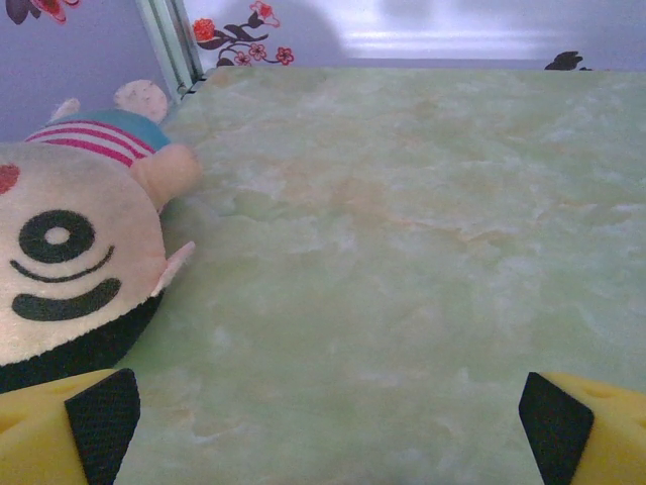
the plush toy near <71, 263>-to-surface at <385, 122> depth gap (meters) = 0.18
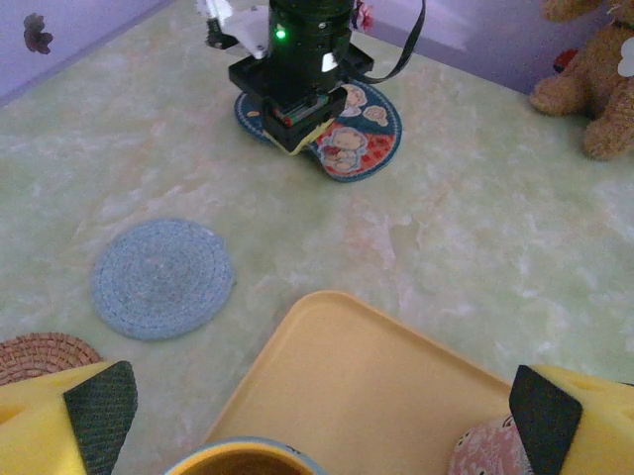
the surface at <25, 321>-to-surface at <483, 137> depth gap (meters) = 0.15
